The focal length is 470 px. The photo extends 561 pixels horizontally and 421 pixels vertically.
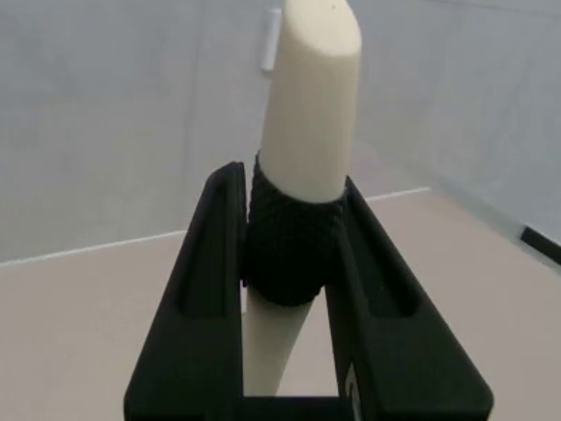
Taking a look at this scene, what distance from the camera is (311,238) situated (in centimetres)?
9.5

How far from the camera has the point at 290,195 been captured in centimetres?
9.2

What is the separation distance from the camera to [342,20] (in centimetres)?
8.4

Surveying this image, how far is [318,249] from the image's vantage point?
0.318 feet

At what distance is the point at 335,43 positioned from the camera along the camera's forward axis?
0.268 ft

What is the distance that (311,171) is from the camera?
89 mm

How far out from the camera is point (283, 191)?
92mm

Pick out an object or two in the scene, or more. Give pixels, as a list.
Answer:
- cream handle (311,81)

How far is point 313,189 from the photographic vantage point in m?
0.09
